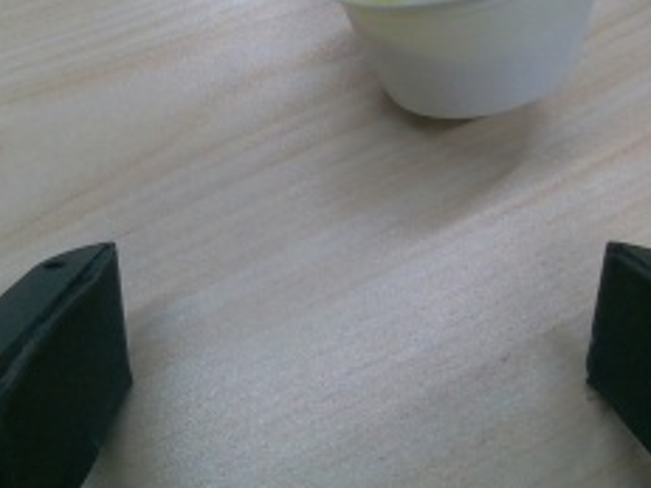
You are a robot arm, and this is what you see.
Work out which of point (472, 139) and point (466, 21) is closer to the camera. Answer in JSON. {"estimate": "point (466, 21)"}
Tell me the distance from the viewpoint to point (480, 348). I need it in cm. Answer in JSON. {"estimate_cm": 11.3}
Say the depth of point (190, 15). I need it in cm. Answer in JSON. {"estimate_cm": 15.1}
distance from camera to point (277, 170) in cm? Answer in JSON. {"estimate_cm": 13.2}
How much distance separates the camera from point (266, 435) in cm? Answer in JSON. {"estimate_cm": 10.6}
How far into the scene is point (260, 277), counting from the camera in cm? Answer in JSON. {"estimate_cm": 12.0}
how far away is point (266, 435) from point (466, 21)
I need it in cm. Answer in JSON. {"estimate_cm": 7.9}
